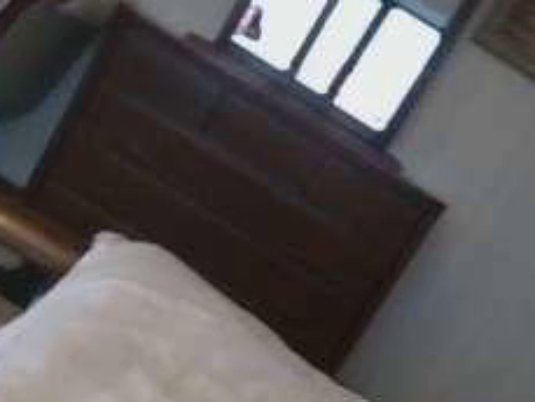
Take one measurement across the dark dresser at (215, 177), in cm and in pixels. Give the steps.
Real size: about 113.9 cm
Edges: (74, 98), (396, 279)
Apparent size = sqrt((396 - 74)^2 + (279 - 98)^2) = 369 px
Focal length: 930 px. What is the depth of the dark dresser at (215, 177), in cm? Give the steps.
Distance = focal length * real size / apparent size = 930 * 113.9 / 369 = 287.1 cm
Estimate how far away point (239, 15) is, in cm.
314.8
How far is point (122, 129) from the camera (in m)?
2.837
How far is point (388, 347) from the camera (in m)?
3.441
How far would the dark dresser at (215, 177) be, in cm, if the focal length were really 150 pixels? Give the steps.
Distance = focal length * real size / apparent size = 150 * 113.9 / 369 = 46.3 cm
